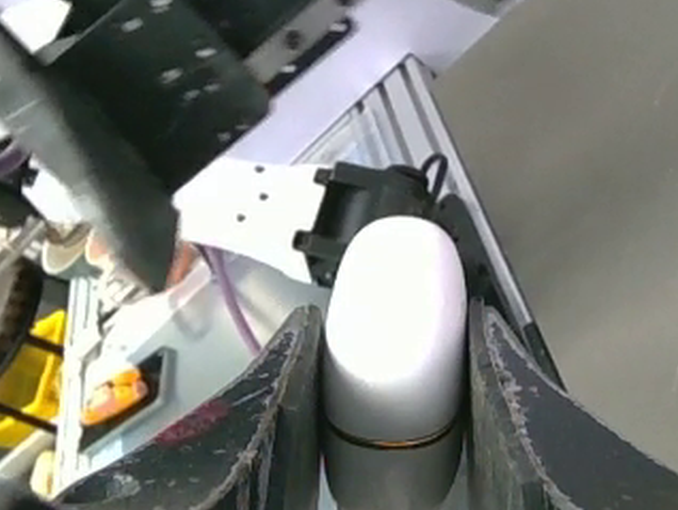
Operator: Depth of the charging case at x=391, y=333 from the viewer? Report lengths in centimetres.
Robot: 12.4 cm
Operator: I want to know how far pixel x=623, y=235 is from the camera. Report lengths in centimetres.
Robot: 54.2 cm
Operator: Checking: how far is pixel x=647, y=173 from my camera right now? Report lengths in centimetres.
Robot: 54.8 cm
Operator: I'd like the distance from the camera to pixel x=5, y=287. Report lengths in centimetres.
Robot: 177.5 cm
